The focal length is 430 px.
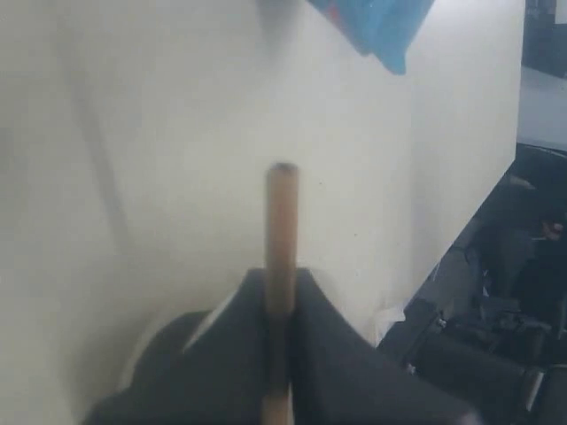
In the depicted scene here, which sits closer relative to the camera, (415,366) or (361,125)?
(361,125)

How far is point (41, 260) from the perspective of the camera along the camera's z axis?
0.511 ft

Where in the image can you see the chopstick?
[281, 230]

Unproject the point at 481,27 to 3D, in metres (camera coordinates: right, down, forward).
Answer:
(0.227, -0.188, 0.502)

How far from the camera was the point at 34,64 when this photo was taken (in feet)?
0.479

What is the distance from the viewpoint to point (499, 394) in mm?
357

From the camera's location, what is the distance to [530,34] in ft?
4.678

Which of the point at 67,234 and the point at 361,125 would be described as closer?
the point at 67,234

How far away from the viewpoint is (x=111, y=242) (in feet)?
0.577

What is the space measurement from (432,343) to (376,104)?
0.228 m

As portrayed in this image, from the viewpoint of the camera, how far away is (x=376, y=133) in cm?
34.0

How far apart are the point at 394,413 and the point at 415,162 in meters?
0.372

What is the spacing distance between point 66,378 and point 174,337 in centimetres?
5.0

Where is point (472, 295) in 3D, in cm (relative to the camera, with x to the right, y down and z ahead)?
(96.8, 52.0, 223.6)

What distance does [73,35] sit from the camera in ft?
0.506

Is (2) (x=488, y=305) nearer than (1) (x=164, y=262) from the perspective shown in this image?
No

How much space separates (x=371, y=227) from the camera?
0.354 metres

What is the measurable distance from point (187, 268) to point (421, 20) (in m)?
0.174
